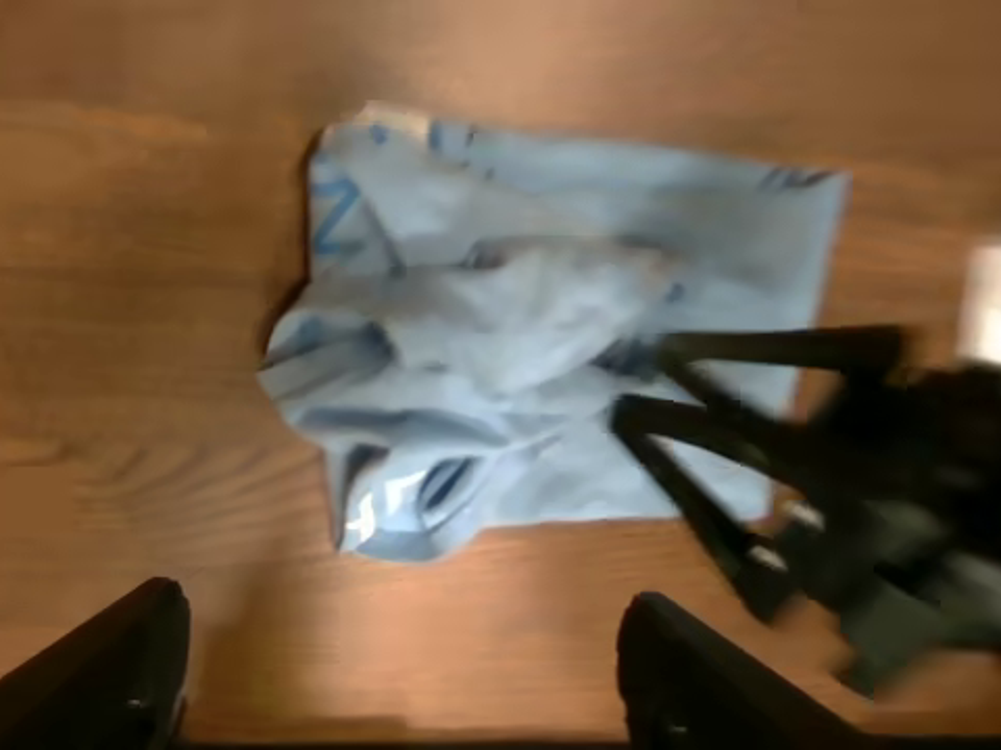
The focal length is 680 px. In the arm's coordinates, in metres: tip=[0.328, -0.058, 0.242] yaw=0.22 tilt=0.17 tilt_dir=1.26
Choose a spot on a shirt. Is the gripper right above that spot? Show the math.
Shirt: pixel (532, 336)
Spot straight below the gripper: (368, 317)
Error right in the image: about 0.063 m
Error up in the image: about -0.004 m
Image right, in the arm's axes = (cos(yaw), sin(yaw)) = (cos(0.22), sin(0.22)) = (0.976, 0.218)
Image up, in the arm's axes = (-sin(yaw), cos(yaw)) = (-0.218, 0.976)
Move = error right * image right + error up * image up = 0.063 * (0.976, 0.218) + (-0.004) * (-0.218, 0.976) = (0.062, 0.010) m
Target = tip + move = (0.328, -0.058) + (0.062, 0.010) = (0.390, -0.048) m
Length of the move = sqrt(0.062^2 + 0.010^2) = 0.063 m
Lined up (within 0.02 m)? 0.063 >= 0.02, so no
